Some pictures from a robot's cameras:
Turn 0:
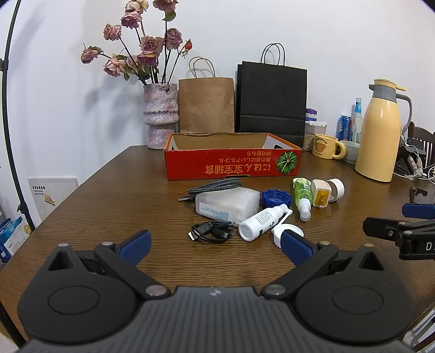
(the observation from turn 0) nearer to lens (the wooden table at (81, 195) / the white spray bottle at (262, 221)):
white spray bottle
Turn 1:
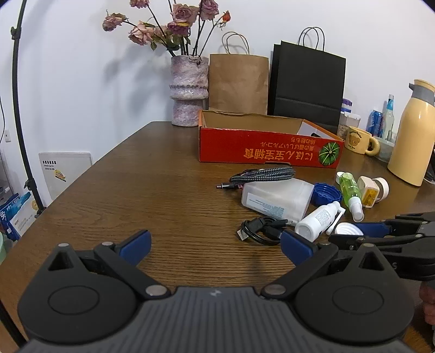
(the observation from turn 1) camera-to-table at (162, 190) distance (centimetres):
30.4
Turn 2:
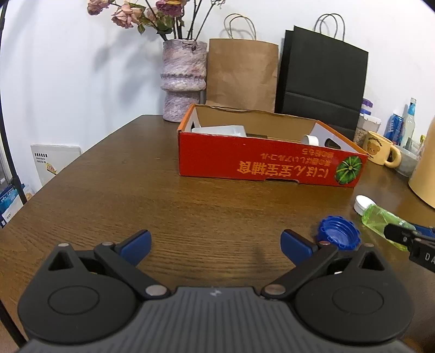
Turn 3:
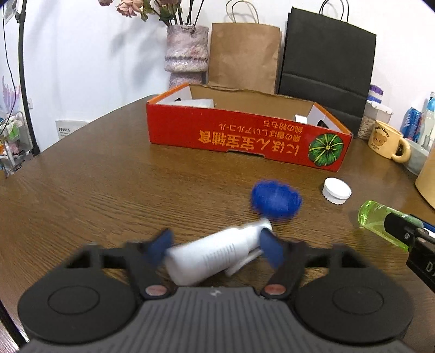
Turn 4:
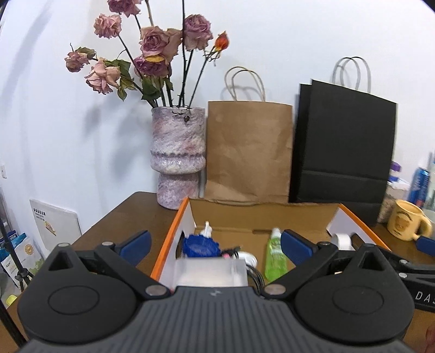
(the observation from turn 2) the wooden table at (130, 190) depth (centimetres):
26.7
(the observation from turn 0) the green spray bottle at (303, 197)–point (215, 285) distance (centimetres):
22.4
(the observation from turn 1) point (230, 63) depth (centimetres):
61.5
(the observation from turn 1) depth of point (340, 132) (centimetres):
65.2
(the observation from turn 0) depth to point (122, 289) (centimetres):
5.5
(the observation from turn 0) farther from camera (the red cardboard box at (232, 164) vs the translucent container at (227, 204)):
red cardboard box
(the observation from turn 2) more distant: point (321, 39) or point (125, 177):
point (321, 39)
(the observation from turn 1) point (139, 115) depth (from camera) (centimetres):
76.2
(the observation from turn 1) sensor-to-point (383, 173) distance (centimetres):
44.7
